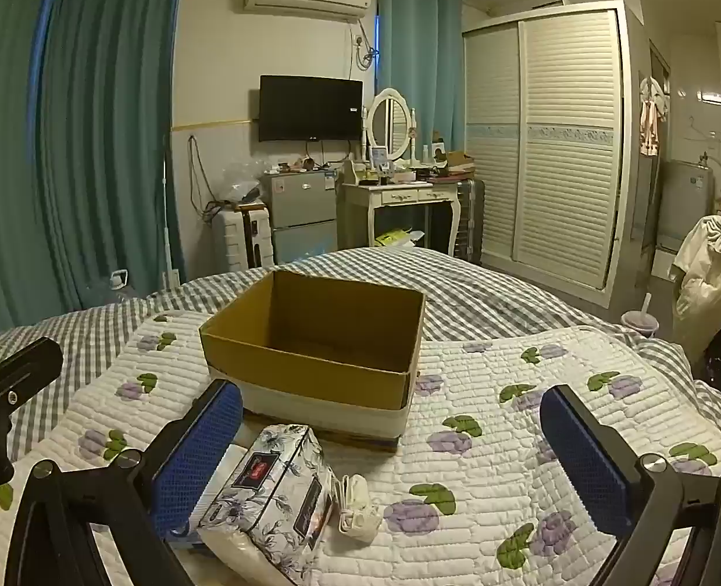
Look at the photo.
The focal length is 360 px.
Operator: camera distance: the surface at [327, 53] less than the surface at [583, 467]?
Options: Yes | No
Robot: No
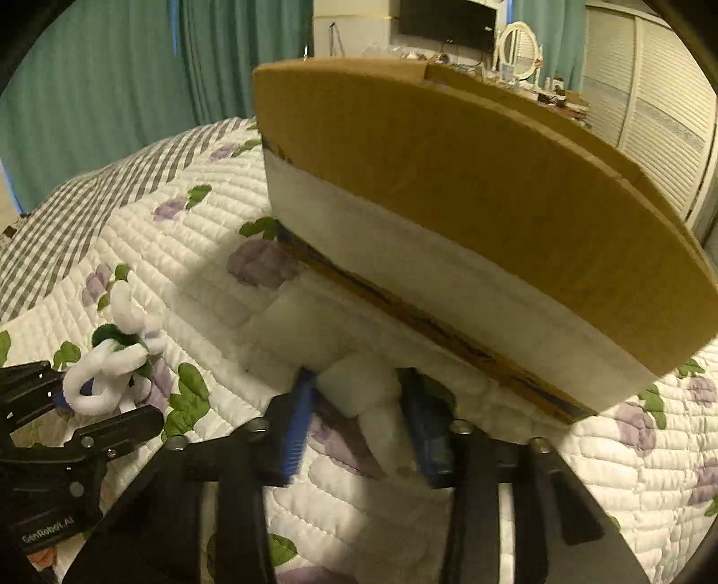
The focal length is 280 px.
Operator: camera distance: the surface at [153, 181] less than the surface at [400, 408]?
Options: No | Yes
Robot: No
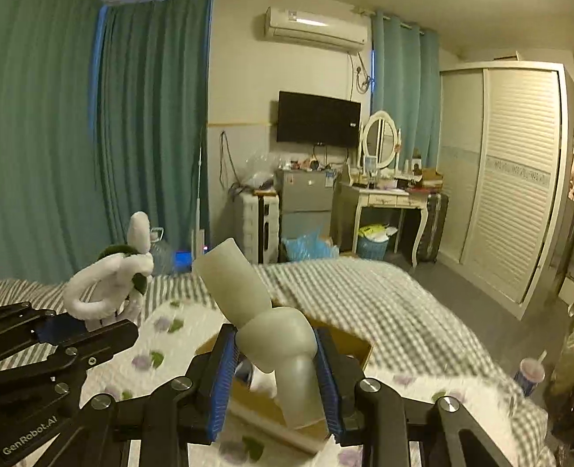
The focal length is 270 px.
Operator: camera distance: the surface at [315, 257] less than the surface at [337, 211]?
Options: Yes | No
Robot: Yes
